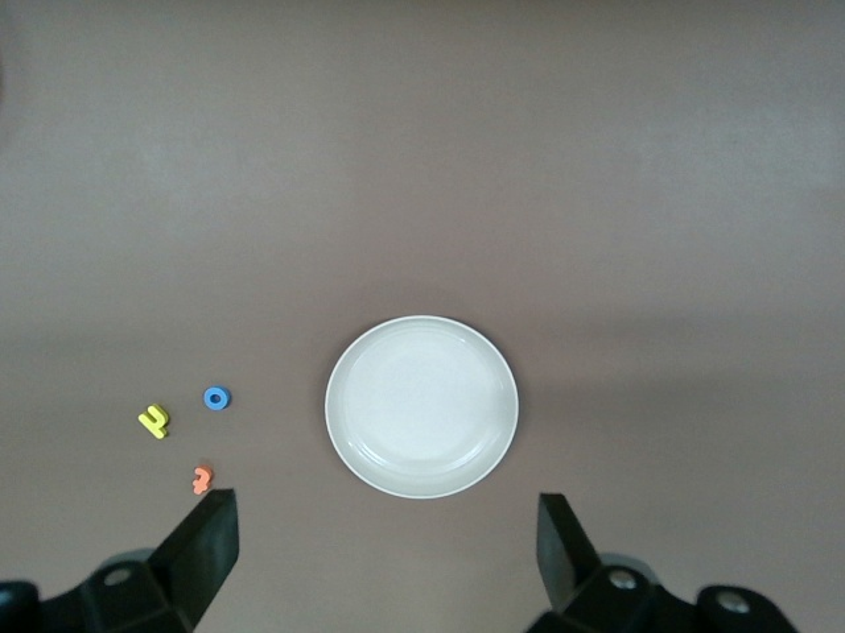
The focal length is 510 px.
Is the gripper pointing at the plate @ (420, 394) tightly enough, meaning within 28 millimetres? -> nope
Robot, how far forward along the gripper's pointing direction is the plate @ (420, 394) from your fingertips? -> Something like 37.3 centimetres.
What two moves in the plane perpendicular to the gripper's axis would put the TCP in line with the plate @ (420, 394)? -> It's 0.9 centimetres to the right and 6.5 centimetres down.
